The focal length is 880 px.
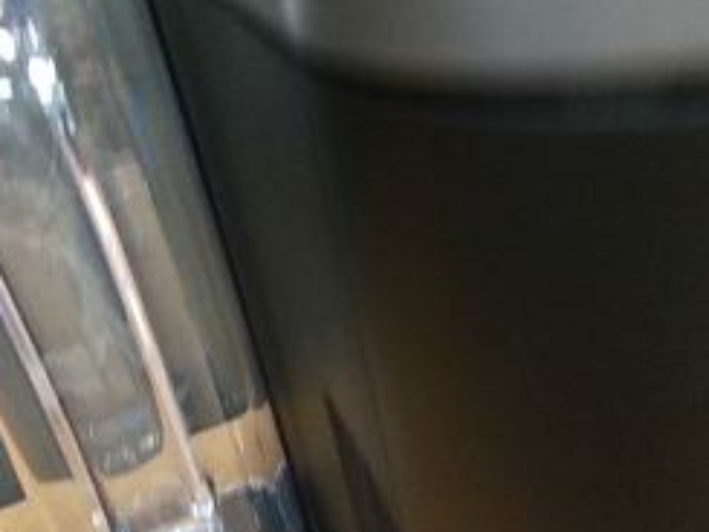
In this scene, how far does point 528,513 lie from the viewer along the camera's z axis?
0.11 meters

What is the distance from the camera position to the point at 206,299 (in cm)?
24.0

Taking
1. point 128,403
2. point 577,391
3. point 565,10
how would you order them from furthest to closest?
point 128,403 > point 577,391 > point 565,10

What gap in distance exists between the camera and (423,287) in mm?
100

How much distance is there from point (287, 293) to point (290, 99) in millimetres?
67

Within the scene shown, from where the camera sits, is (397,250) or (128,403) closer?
(397,250)

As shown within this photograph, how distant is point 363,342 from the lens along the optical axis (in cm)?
12.2

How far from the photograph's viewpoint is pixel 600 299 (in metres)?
0.09

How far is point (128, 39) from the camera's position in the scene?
0.700 feet

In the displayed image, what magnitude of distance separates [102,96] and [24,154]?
2.6cm

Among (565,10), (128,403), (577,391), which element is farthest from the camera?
(128,403)

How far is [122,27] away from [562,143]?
0.518ft

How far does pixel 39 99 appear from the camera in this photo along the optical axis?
185mm

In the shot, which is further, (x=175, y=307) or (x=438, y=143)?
(x=175, y=307)

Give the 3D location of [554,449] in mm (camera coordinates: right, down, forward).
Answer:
(23, 21, 100)

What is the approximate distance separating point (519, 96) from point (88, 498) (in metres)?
0.18

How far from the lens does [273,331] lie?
23.2cm

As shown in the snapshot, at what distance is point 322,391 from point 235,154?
0.05 m

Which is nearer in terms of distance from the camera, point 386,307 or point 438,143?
point 438,143

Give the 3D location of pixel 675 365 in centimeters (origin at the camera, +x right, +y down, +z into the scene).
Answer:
(3.2, 1.0, 8.8)

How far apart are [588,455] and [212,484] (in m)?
0.15

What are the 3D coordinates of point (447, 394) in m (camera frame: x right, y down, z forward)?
(0.011, 0.016, 0.107)

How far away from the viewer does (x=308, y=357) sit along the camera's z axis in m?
0.18
